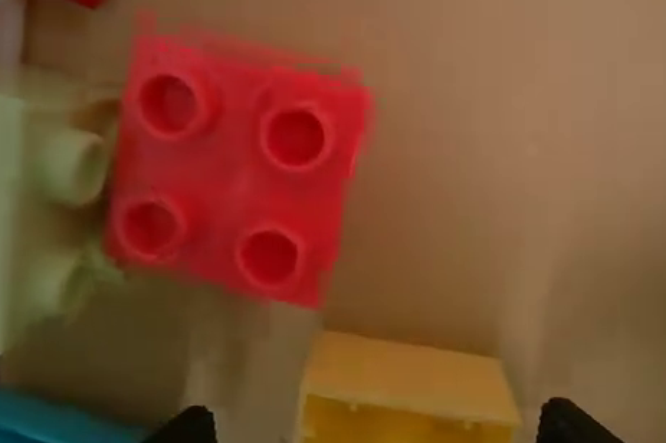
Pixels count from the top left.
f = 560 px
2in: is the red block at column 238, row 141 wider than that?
nope
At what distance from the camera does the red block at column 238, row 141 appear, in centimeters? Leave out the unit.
7.3
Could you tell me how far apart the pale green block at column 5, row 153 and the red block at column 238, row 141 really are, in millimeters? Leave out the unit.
26
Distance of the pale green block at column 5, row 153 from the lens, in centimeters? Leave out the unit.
6.4
